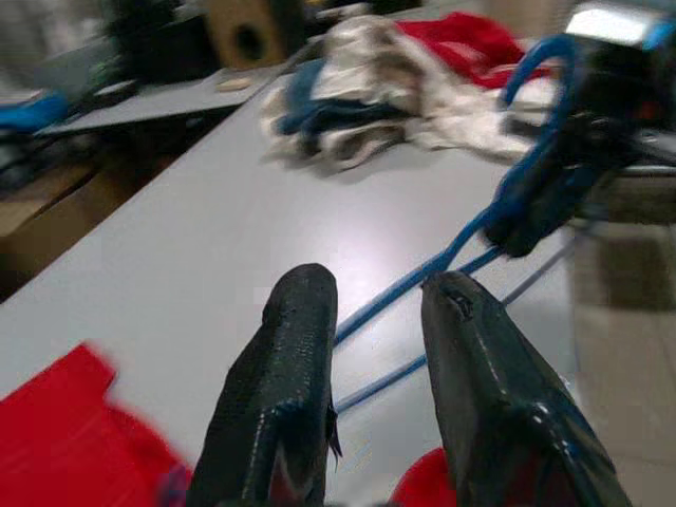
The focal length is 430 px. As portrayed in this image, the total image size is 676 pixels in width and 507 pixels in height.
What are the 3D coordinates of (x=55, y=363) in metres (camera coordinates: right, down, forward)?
(-0.295, 0.112, 0.441)

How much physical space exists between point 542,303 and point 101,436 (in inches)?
15.22

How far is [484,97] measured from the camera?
2.231 ft

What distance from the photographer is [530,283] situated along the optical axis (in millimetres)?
392

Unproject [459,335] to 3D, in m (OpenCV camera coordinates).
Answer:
(0.020, 0.014, 0.073)

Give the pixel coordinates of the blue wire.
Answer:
[511,188]

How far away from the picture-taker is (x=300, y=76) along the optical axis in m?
0.847

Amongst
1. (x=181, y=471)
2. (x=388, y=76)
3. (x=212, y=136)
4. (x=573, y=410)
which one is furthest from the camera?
(x=212, y=136)

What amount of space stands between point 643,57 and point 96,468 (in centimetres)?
43.5

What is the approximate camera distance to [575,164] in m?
0.220

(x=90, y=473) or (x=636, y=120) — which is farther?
(x=90, y=473)

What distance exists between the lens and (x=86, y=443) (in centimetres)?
35.2

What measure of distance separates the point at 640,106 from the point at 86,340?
1.767ft

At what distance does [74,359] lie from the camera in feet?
1.449

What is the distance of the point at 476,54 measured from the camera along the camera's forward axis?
74.2 centimetres

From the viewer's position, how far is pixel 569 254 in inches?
16.09

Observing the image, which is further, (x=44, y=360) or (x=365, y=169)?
(x=365, y=169)
